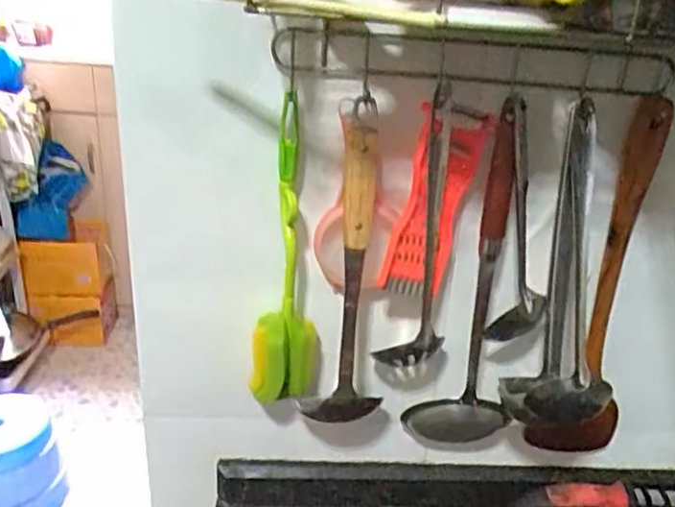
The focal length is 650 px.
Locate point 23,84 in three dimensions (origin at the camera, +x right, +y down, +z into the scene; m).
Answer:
(-1.000, -0.536, 2.129)

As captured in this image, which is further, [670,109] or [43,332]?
[43,332]

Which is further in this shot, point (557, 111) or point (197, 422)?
point (197, 422)

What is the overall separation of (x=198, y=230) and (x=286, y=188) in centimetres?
31.4

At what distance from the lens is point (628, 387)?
684 millimetres

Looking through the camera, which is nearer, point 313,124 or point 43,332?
point 313,124

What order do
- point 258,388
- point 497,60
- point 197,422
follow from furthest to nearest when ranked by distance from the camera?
1. point 197,422
2. point 258,388
3. point 497,60

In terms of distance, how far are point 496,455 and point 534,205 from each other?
0.296 meters

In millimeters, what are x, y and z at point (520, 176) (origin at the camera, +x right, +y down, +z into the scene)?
(150, -63, 531)

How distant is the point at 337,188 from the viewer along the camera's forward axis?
576mm

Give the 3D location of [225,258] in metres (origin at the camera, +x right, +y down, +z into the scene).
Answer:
(-0.146, 0.007, 0.864)

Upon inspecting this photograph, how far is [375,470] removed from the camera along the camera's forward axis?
2.361 ft

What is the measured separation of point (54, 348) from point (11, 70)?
1.049 metres

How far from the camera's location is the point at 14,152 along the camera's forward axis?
2.066 metres

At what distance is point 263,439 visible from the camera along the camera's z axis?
709mm

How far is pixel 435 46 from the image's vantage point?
0.516 m

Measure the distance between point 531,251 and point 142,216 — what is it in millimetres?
530

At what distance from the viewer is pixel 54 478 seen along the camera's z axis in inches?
66.66

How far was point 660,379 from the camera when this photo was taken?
67.8 cm

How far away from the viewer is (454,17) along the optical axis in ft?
1.278

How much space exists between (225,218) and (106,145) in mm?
1569

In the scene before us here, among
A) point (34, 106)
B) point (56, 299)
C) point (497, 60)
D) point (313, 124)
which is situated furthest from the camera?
point (56, 299)

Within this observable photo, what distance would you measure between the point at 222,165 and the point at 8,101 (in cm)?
171.7
